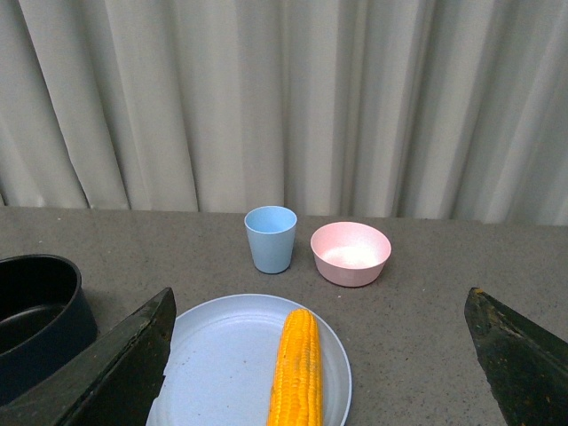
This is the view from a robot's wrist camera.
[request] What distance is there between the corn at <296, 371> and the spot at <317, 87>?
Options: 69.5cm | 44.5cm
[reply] 44.5cm
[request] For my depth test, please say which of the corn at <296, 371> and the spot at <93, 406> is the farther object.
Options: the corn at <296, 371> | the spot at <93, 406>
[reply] the corn at <296, 371>
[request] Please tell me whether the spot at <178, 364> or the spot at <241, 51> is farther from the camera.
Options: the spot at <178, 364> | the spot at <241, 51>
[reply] the spot at <241, 51>
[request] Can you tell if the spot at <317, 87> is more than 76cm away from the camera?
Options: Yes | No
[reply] No
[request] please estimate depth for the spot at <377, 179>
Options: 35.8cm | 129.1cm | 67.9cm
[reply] 67.9cm
